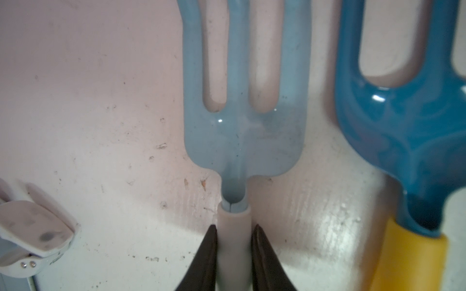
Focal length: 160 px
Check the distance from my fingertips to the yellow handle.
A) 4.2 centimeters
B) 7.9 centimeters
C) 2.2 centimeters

B)

